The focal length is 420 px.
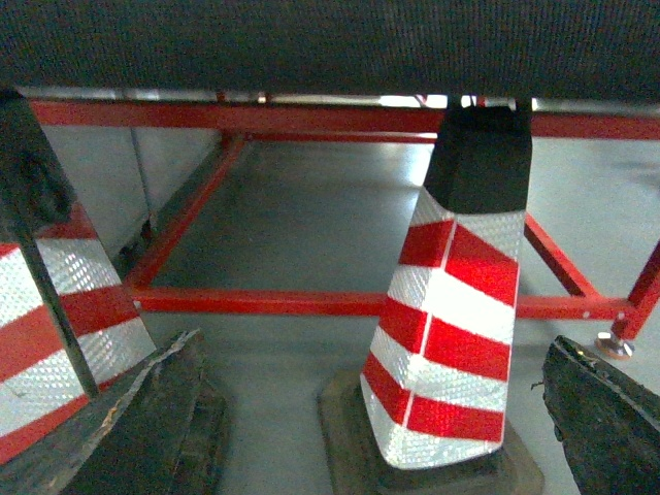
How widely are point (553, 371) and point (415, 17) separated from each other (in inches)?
3.91

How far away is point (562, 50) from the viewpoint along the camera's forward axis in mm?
122

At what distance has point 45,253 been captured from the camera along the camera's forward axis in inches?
17.37

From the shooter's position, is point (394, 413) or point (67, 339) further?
point (394, 413)

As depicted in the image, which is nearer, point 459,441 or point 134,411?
point 134,411

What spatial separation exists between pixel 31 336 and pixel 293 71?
1.566ft

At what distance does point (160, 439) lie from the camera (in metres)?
0.079

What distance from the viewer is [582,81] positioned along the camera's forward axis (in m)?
0.131

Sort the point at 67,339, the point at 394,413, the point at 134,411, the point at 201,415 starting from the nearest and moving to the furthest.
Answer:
1. the point at 134,411
2. the point at 67,339
3. the point at 394,413
4. the point at 201,415

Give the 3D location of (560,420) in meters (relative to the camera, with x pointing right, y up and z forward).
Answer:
(0.050, -0.037, 0.094)

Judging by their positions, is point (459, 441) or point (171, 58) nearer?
point (171, 58)

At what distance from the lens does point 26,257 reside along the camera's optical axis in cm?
41.4

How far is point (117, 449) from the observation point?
67 mm

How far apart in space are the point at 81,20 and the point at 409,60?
0.323 feet

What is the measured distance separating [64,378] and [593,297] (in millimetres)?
1027

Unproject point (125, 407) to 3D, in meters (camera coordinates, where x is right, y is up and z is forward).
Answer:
(-0.036, -0.026, 0.070)

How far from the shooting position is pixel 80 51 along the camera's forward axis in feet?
0.424

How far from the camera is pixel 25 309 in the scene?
1.446ft

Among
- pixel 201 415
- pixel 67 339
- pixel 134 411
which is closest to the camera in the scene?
pixel 134 411

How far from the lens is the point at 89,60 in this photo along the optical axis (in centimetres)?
13.2

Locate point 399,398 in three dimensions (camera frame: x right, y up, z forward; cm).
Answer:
(8.7, -20.6, 60.2)

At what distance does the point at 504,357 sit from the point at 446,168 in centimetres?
28.6

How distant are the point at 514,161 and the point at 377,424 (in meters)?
0.455
